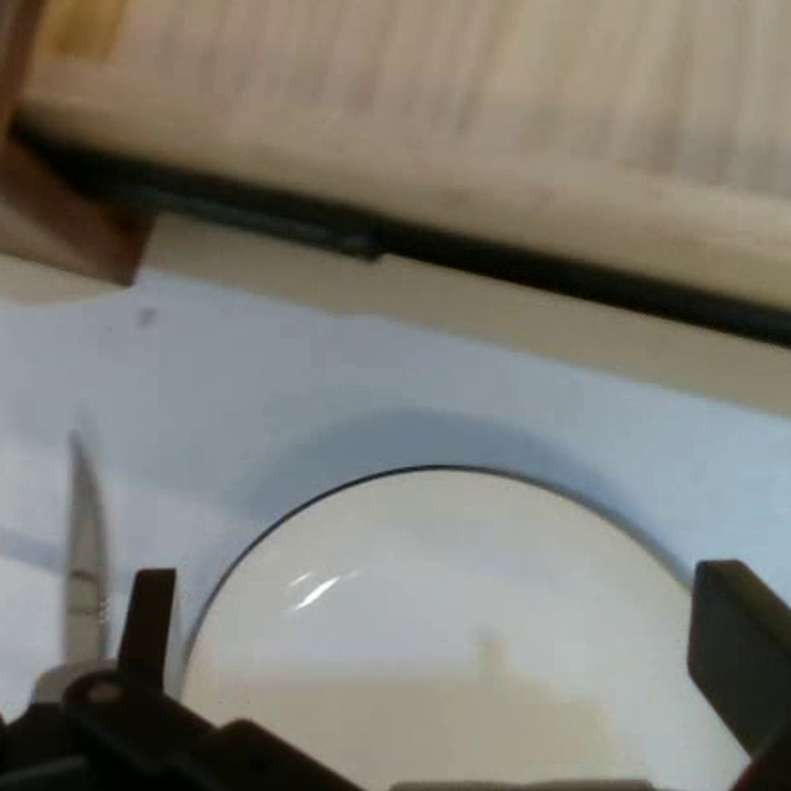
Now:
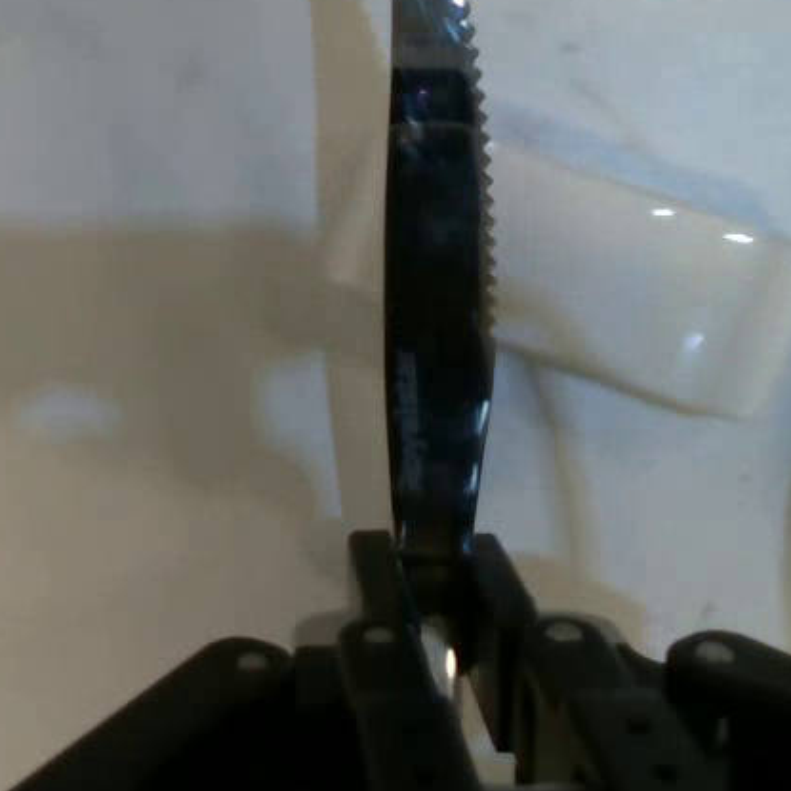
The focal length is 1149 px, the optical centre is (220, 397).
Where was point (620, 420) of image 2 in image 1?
hidden
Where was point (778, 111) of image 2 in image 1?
[144, 547]
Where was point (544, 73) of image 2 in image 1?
[46, 534]
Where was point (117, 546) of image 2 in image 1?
out of view
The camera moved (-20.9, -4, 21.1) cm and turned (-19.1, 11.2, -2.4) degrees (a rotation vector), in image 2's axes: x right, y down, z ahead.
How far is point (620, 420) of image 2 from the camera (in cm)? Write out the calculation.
Same point in image 1: hidden, so can't triangulate
Estimated depth: about 21.3 cm
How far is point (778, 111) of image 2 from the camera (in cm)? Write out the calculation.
Same point in image 1: (144, 547)
Lens distortion: small
With the camera's turn undone = (144, 547) rotated by (19.1, -11.2, 2.4) degrees = (-90, 149)
Parallax in x = -90 - 778 = -868 px
Pixels from centre = -90 - 220 = -310 px
Depth = (focal length * move right - pixels from centre * move ahead) / parallax = (1149 * (-20.9) - (-310) * 21.1) / (-868) = (-24014.1 - (-6541)) / (-868) = -17473.1 / (-868) = 20.1 cm
